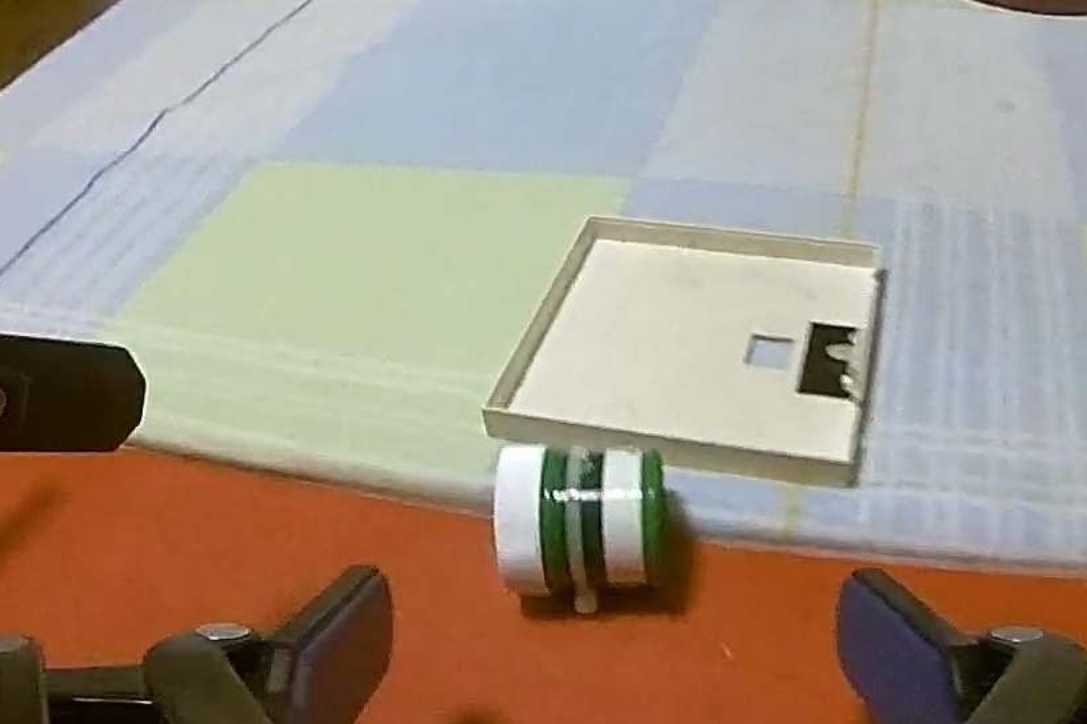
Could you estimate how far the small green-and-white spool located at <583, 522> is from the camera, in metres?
~0.190m
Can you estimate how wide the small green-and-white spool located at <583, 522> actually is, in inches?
~1.3in
